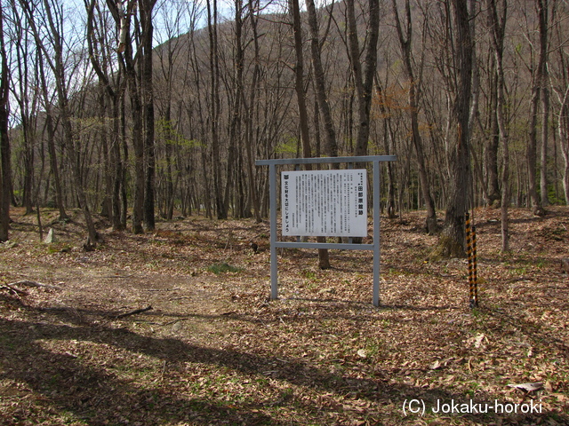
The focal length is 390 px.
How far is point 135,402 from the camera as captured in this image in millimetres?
3453

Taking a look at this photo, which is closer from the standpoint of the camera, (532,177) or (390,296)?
(390,296)

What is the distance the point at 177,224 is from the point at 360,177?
1368cm

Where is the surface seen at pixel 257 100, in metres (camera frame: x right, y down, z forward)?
(-1.53, -6.36, 21.97)

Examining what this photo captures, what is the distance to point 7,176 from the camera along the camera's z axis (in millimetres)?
14539

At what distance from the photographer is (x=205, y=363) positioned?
13.7 feet

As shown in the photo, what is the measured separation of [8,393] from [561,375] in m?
5.07

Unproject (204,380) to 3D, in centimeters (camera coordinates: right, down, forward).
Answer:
(-80, 166, 385)

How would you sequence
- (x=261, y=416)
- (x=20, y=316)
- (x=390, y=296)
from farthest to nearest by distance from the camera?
1. (x=390, y=296)
2. (x=20, y=316)
3. (x=261, y=416)

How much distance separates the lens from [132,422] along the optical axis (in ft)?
10.5

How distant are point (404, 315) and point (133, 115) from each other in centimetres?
1225

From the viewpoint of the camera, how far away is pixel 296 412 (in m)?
3.32

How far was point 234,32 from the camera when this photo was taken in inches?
747

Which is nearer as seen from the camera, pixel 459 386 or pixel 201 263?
pixel 459 386

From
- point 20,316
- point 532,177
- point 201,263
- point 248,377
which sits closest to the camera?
point 248,377

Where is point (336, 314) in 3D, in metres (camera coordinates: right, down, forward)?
(0.75, 1.46, 5.57)

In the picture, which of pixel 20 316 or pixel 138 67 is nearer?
pixel 20 316

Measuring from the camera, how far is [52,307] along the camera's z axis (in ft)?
18.5

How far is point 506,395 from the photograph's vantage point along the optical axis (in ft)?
11.3

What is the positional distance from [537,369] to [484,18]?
50.0 feet

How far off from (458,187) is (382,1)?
1197 centimetres

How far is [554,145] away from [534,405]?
1169 inches

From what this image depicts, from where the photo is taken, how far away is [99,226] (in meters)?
18.7
